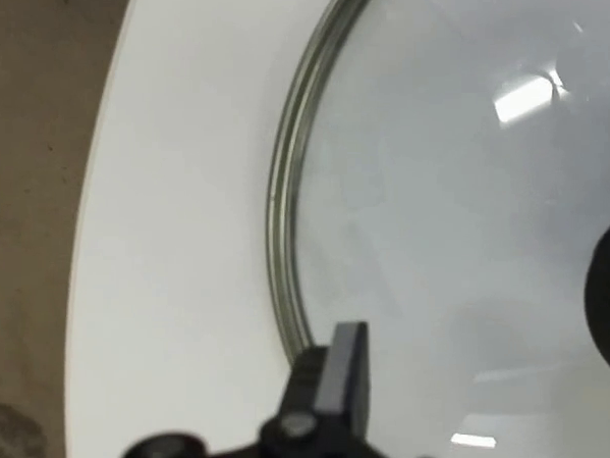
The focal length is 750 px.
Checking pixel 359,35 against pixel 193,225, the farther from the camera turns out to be pixel 193,225.
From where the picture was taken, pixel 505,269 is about 22.8 cm away.
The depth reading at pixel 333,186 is 24.0 cm.
